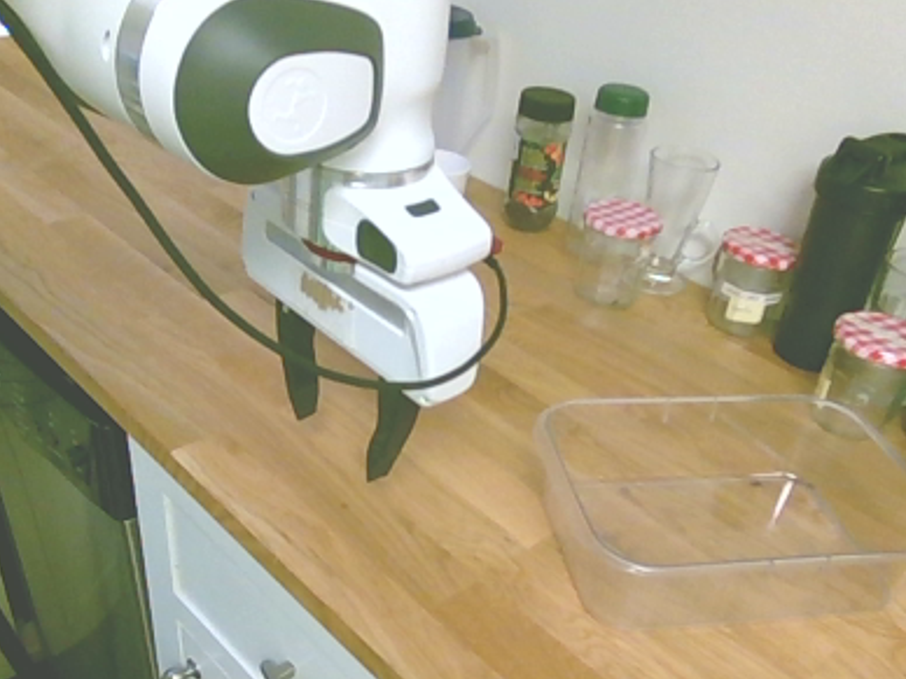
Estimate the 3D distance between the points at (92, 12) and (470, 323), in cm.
24.0
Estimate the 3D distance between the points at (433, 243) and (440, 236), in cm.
0.8
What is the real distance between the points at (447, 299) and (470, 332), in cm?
2.8
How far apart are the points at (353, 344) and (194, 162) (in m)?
0.171
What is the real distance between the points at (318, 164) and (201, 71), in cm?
6.9
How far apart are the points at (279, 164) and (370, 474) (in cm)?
25.5
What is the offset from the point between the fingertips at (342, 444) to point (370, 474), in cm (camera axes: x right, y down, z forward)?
2.2, 2.1, -3.3
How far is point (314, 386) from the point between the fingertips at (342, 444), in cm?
4.8
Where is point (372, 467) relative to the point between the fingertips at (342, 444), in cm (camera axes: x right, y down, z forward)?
2.4, 1.6, -3.8
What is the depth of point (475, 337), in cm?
52.6
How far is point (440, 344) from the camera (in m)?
0.507
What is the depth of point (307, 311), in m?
0.593
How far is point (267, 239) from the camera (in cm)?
59.7
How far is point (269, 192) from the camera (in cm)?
57.6
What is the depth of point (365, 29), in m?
0.415
